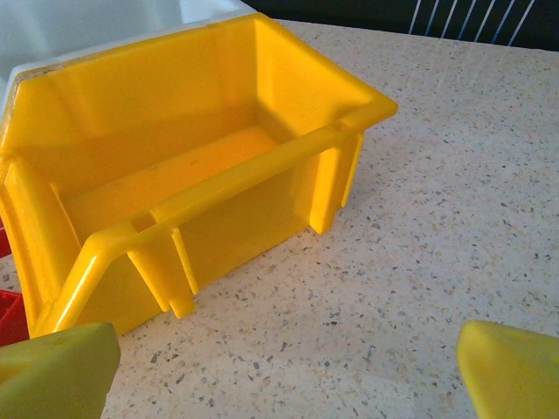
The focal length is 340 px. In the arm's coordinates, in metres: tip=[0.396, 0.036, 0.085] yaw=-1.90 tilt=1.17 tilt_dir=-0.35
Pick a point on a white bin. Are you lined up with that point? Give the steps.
White bin: pixel (78, 27)
Where the gripper would land if lowered straight down: (278, 401)
Offset right in the image ≈ -0.153 m
Offset up in the image ≈ 0.240 m
Image right, in the arm's axes = (cos(yaw), sin(yaw)) = (cos(-1.90), sin(-1.90)) = (-0.323, -0.946)
Image up, in the arm's axes = (-sin(yaw), cos(yaw)) = (0.946, -0.323)
Move = offset right × image right + offset up × image up = -0.153 × (-0.323, -0.946) + 0.240 × (0.946, -0.323) = (0.276, 0.067) m
New position = tip + move = (0.396, 0.036) + (0.276, 0.067) = (0.672, 0.103) m
Distance to move = √(0.276² + 0.067²) = 0.284 m
Lined up (within 0.02 m)? 0.284 ≥ 0.02, so no
